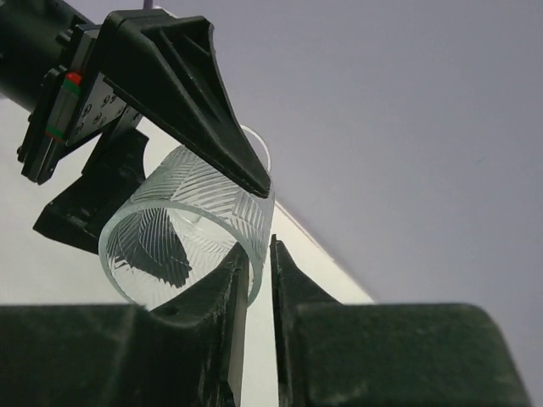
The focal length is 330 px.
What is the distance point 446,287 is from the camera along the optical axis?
1.972ft

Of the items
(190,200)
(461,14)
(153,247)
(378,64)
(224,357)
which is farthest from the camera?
(378,64)

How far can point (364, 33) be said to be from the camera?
50.6cm

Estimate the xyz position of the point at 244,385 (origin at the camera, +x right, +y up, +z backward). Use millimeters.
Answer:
(-39, -238, -437)

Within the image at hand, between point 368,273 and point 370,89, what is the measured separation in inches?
13.99

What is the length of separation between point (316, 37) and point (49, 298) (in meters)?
0.53

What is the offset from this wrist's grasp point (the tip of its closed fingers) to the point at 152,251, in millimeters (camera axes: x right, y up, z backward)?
(-55, -3, -17)

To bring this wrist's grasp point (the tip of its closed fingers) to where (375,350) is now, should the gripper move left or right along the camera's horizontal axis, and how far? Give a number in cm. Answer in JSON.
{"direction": "right", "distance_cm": 1.6}

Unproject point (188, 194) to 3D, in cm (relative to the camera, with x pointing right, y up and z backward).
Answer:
(-3.4, 0.4, -13.2)

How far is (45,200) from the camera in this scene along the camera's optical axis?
449 mm

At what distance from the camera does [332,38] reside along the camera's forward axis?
20.98 inches

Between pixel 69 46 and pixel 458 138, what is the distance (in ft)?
1.70

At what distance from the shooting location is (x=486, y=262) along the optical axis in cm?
54.9

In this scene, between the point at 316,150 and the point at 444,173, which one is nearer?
the point at 444,173

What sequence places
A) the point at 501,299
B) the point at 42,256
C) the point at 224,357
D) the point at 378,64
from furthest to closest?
the point at 501,299, the point at 378,64, the point at 42,256, the point at 224,357

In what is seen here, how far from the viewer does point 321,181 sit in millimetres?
645

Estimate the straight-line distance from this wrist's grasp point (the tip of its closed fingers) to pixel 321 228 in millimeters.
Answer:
550

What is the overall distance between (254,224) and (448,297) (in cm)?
59.0

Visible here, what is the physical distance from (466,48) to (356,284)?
0.45 m

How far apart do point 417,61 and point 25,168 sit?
50.7 cm

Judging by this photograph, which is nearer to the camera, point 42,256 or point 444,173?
point 42,256

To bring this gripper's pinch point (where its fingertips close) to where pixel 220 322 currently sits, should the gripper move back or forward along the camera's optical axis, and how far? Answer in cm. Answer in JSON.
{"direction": "back", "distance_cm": 7.5}

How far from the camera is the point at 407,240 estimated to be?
1.981 ft

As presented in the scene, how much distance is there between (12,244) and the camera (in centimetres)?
39.6

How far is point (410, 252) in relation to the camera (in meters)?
0.61

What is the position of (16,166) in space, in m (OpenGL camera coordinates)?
(-0.358, 0.054, -0.458)

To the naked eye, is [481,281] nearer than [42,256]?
No
